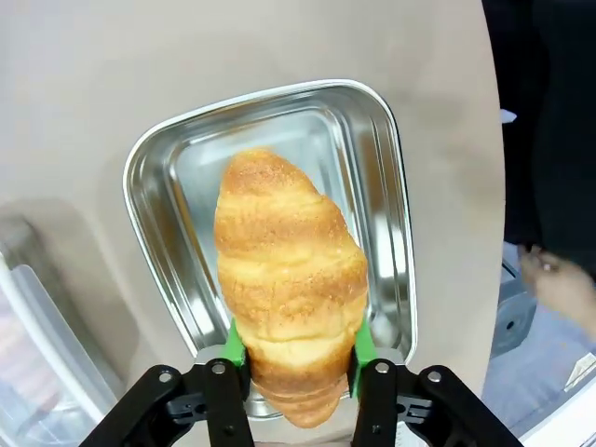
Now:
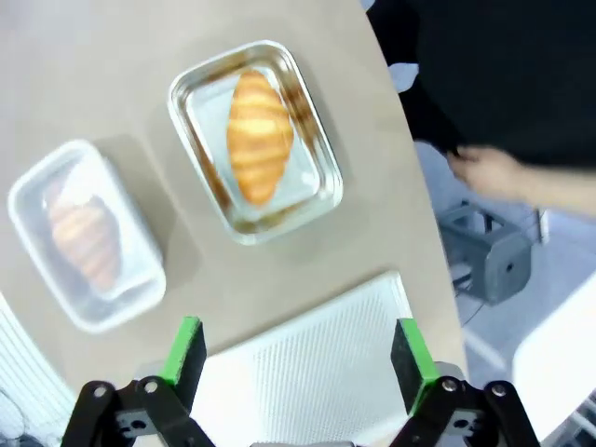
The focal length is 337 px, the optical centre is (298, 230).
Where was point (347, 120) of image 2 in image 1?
[433, 229]
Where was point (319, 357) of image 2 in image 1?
out of view
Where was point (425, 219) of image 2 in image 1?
[480, 351]
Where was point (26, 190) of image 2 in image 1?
out of view
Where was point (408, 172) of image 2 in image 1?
[483, 301]
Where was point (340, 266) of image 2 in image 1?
hidden
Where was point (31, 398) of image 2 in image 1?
out of view
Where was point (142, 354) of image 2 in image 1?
out of view
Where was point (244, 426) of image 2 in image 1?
out of view
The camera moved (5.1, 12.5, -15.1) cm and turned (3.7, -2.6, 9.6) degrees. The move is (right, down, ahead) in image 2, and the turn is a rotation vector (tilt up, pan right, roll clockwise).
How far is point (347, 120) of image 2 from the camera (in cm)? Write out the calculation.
Same point in image 1: (433, 229)
Lens distortion: too large to triangulate
Estimated depth: about 37.9 cm
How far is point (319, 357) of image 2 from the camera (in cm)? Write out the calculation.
Same point in image 1: out of view, so can't triangulate
Estimated depth: about 45.0 cm
